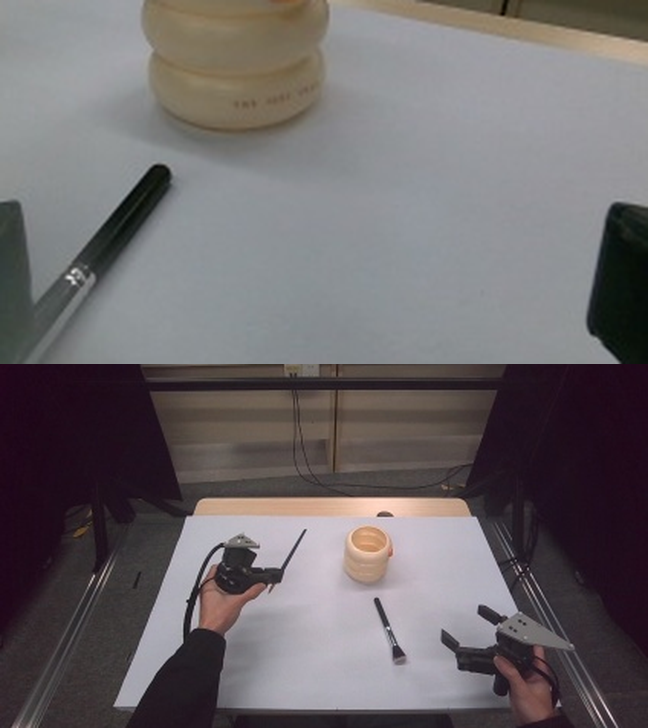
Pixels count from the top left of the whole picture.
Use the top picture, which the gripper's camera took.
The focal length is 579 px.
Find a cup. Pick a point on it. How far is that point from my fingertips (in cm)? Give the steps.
Where the fingertips would meet: pixel (302, 214), depth ≈ 11.2 cm
Cup: pixel (234, 14), depth ≈ 27.5 cm
Ahead = object depth - fingertip depth = 27.5 - 11.2 = 16.3 cm
Right of the fingertips ≈ -1.9 cm
Down from the fingertips ≈ -8.6 cm
Distance = √(ahead² + right² + down²) = √(16.3² + (-1.9)² + (-8.6)²) = 18.5 cm
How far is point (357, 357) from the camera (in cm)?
19.7
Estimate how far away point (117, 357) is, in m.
0.20
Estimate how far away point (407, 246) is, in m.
0.24
